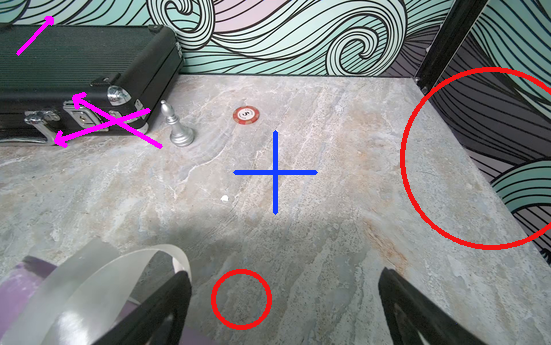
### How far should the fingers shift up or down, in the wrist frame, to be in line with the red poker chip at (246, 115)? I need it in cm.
The red poker chip at (246, 115) is 2.3 centimetres up.

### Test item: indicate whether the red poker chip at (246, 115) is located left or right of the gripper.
left

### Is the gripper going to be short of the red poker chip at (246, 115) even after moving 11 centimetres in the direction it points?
Yes

